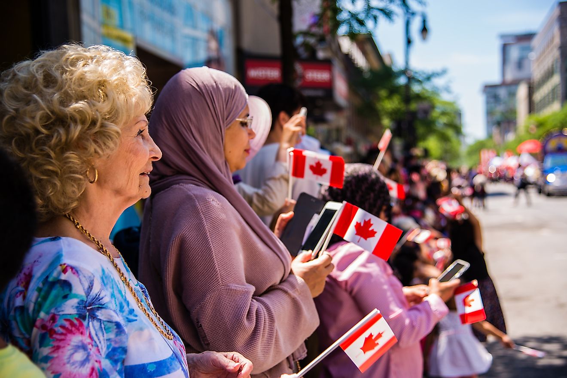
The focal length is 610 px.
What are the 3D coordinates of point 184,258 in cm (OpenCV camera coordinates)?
(-34, 24, 206)

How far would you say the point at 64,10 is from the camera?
5883 mm

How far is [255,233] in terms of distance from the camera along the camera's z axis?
2.28 meters

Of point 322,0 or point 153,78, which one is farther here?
point 153,78

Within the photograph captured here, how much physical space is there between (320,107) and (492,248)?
5969mm

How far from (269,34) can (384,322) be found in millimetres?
14228

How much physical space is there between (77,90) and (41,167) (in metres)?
0.20

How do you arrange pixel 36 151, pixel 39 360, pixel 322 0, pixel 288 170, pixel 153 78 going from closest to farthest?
pixel 39 360
pixel 36 151
pixel 288 170
pixel 322 0
pixel 153 78

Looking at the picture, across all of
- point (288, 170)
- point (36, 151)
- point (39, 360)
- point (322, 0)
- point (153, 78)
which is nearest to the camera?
point (39, 360)

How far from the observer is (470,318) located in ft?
9.55

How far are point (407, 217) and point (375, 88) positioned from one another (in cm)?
2632

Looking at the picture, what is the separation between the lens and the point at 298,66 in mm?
11344

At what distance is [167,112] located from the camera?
2.29 meters

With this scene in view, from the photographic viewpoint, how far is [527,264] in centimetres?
1177

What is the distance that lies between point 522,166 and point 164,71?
134 feet

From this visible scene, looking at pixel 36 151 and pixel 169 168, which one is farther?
pixel 169 168

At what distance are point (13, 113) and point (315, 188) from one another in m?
2.40

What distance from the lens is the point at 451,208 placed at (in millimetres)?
4875

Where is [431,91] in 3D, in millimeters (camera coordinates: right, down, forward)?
(8856, -5852, 36594)

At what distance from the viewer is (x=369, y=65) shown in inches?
2201

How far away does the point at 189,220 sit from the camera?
2.09 meters

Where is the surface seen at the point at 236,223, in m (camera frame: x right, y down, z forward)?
(-0.17, 0.12, 2.17)

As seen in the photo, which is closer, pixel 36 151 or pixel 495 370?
pixel 36 151
